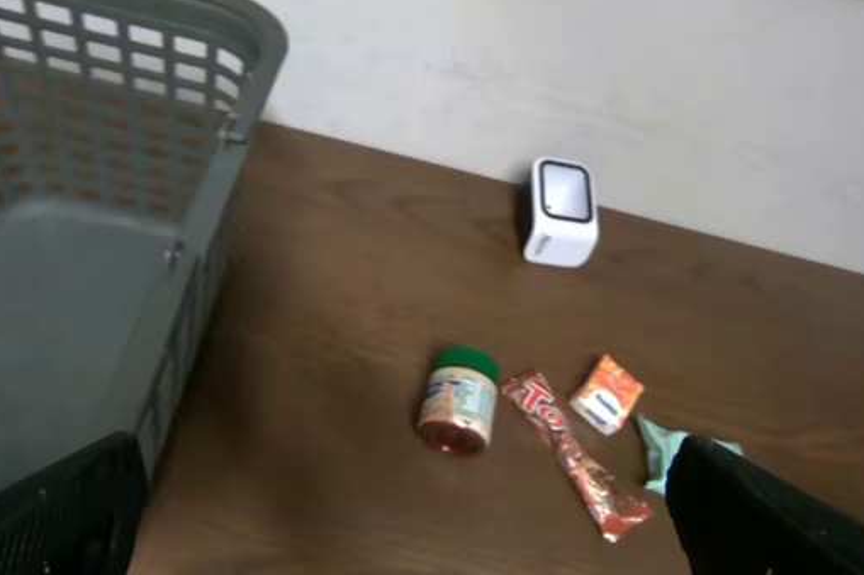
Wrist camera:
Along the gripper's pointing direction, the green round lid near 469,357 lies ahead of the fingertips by 36.4 cm.
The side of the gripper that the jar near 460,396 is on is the right.
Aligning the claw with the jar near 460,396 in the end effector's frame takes 5.1 cm right and 24.5 cm down.
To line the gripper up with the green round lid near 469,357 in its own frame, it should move 6.2 cm right and 23.2 cm down.
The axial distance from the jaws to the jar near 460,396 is 32.3 cm.
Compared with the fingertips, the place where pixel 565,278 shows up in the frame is higher.
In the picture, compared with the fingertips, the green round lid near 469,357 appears higher.
